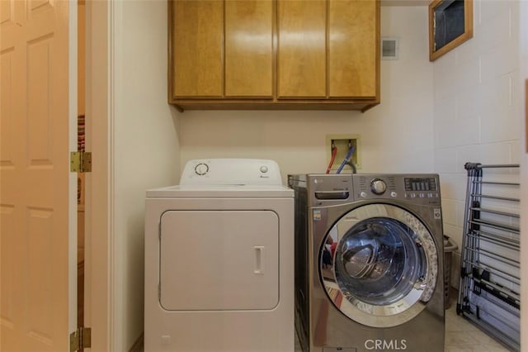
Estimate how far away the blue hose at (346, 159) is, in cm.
208.1
